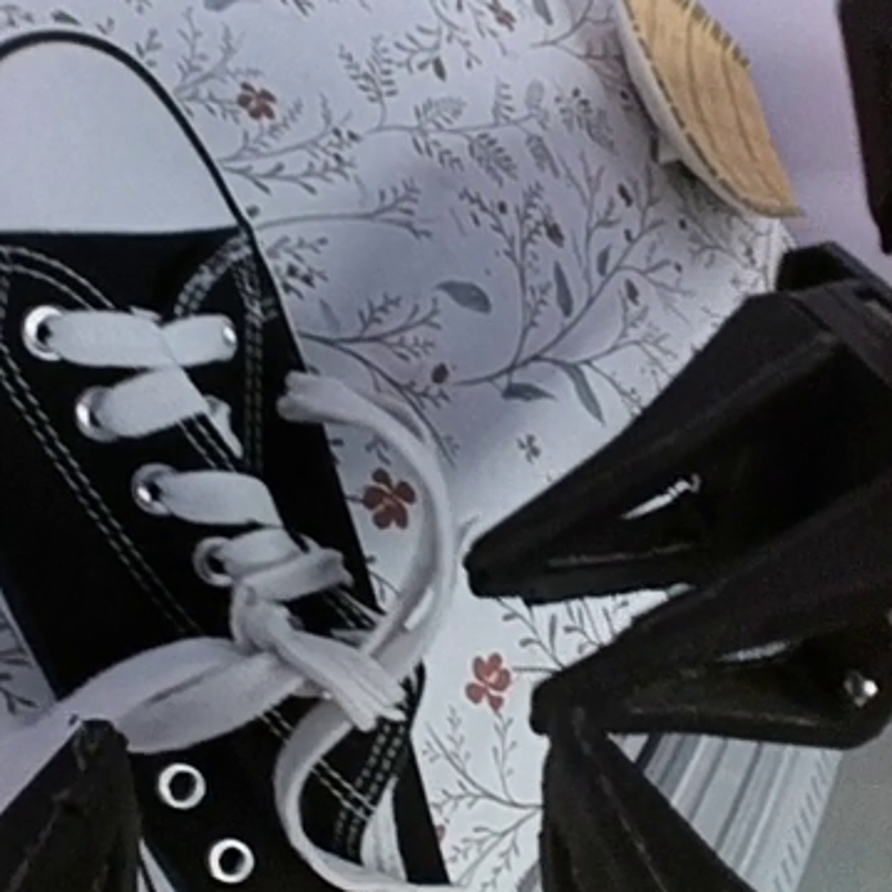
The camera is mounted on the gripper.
Say right or left: where is the shoe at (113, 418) relative to the gripper jaws in the photo?
left
With the shoe as the reference, is the knot to its left or right in the image?
right
is the shoe down or up from the knot in the photo? one word answer
up
In the direction the gripper is pointing, would moving 10 millimetres take the fingertips beyond the knot? Return a boolean.
false
